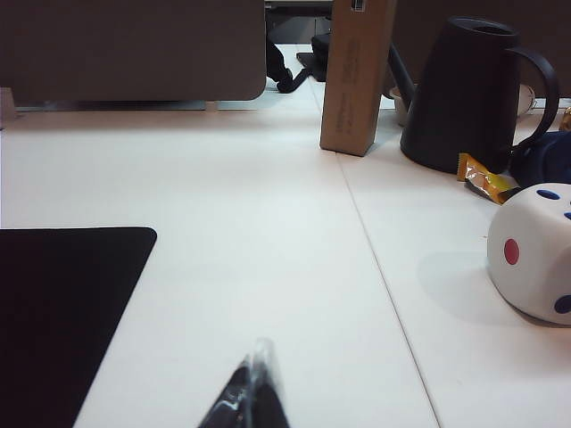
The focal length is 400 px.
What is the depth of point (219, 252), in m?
0.373
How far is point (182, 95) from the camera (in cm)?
71.5
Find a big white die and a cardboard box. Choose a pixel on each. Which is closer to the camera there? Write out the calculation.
Big white die: at (530, 229), depth ≈ 28.9 cm
Cardboard box: at (361, 30), depth ≈ 49.6 cm
Comparison: 28.9 < 49.6
Closer: big white die
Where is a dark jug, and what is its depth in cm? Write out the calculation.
Location: (462, 111)
Edges: (473, 19), (473, 156)
Apparent size = 156 - 19 = 137 px
True size ≈ 16.3 cm
Distance = focal length × true size / apparent size = 400 × 16.3 / 137 = 47.6 cm
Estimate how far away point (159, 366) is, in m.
0.266
